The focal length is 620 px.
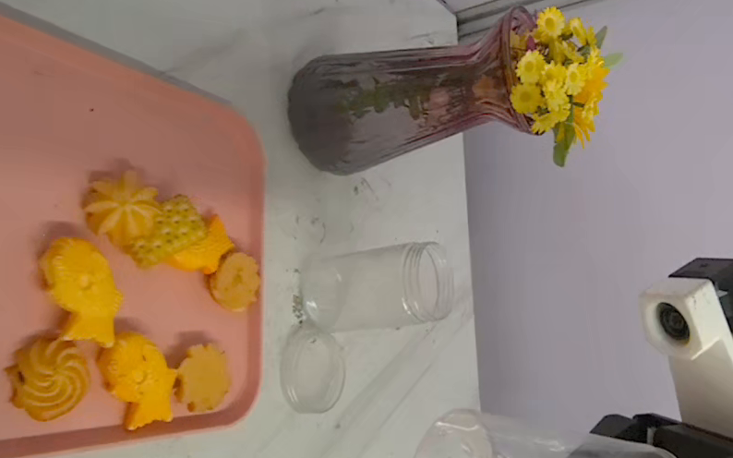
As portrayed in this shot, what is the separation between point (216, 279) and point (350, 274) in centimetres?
11.6

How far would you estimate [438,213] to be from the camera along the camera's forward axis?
30.73 inches

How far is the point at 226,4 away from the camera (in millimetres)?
533

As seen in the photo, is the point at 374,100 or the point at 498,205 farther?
the point at 498,205

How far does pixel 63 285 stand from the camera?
0.384m

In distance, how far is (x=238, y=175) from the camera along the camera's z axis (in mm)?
516

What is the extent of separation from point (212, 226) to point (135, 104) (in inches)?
3.56

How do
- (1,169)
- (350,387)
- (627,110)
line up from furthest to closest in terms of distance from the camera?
(627,110) → (350,387) → (1,169)

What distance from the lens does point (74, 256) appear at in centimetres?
38.9

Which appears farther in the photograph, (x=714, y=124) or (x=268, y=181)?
(x=714, y=124)

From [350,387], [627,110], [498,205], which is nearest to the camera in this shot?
[350,387]

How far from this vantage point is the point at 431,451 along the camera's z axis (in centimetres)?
23.8

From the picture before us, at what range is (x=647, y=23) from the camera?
785mm

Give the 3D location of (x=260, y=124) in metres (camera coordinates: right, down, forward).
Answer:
(-0.082, -0.082, 0.550)

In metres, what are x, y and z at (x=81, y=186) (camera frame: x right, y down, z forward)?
(-0.165, -0.023, 0.415)

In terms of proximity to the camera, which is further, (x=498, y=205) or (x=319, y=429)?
(x=498, y=205)

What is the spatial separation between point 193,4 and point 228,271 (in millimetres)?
192

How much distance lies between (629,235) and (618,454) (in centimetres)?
58.2

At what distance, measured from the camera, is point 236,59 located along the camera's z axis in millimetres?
536

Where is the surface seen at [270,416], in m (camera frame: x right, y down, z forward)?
(-0.071, 0.142, 0.522)

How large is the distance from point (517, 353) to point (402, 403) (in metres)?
0.262

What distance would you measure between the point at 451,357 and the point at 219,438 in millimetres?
365

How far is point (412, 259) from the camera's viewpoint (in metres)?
0.505
